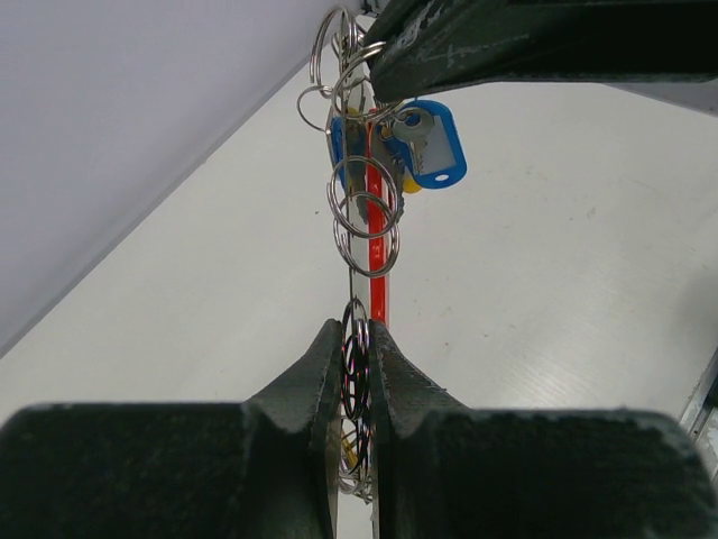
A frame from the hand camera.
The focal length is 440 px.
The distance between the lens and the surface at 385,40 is 98 millimeters.
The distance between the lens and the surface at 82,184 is 611 millimeters.
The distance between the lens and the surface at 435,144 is 118 millimeters.
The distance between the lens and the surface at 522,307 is 483 millimeters.
